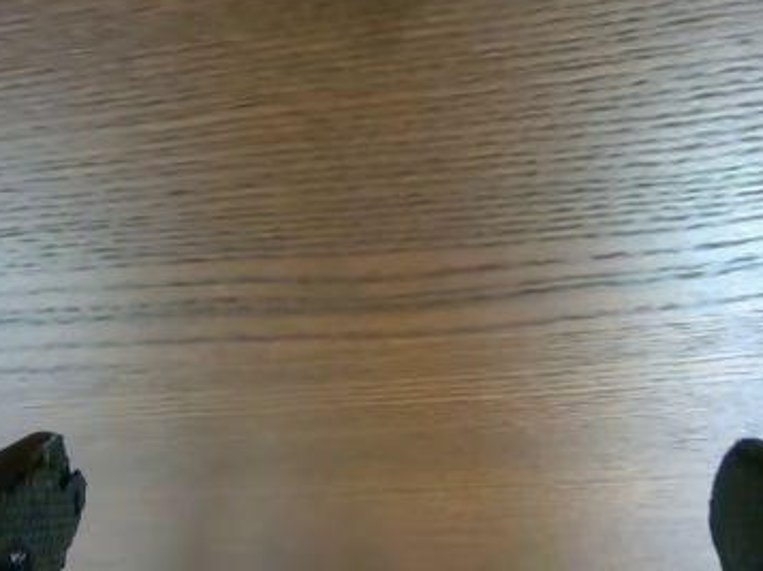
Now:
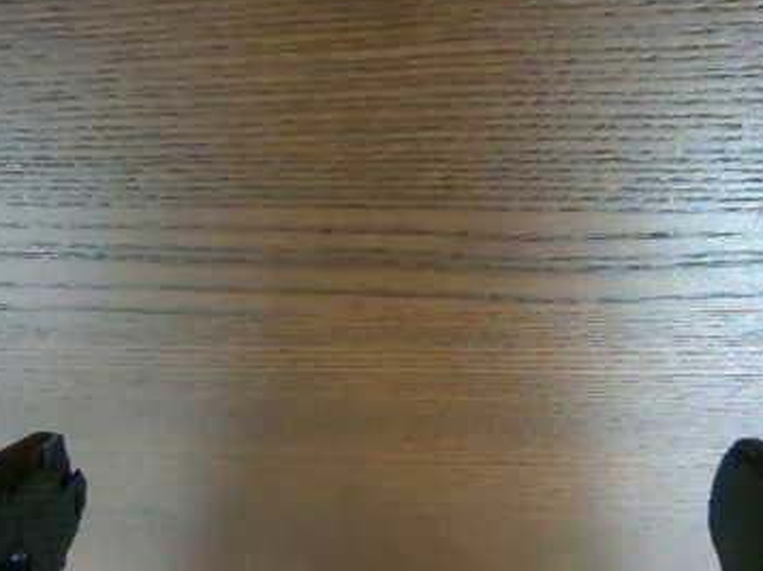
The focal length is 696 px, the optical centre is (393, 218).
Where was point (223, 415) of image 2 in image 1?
[202, 460]
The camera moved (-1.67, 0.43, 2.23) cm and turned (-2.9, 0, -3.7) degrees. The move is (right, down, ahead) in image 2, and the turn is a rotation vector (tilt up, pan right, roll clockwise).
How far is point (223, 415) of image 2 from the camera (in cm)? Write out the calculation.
Match in image 1: (202, 460)
Lens distortion: small
Without the rotation = (202, 460) rotated by (2.9, 0, 3.7) degrees = (191, 409)
Shift in x = 191 - 223 = -32 px
Pixels from centre = 191 - 393 = -202 px
Depth = (focal length · move right - pixels from centre · move ahead) / shift = (696 · (-1.67) - (-202) · 2.23) / (-32) = (-1162.32 - (-450.46)) / (-32) = -711.86 / (-32) = 22.2 cm
